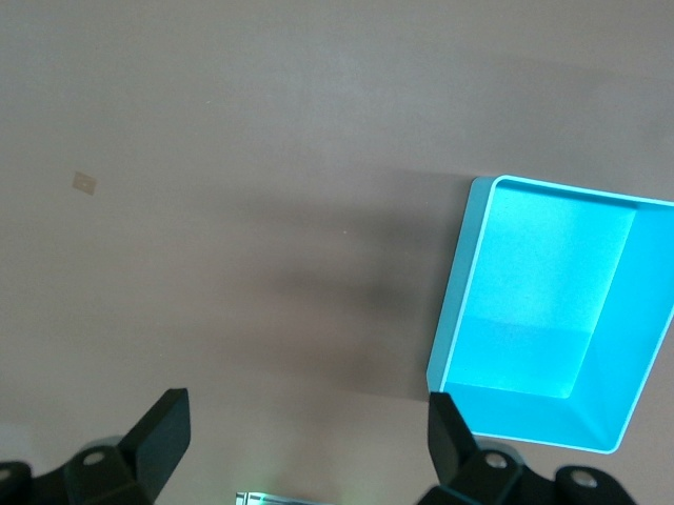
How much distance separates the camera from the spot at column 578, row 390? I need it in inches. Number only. 23.1
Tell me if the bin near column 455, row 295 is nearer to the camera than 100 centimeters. Yes
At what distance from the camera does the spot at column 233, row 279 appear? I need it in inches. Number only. 22.3
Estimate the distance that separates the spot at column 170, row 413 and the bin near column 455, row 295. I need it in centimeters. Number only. 42.8
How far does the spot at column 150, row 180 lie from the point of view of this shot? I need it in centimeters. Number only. 53.2
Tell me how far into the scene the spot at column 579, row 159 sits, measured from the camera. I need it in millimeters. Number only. 514
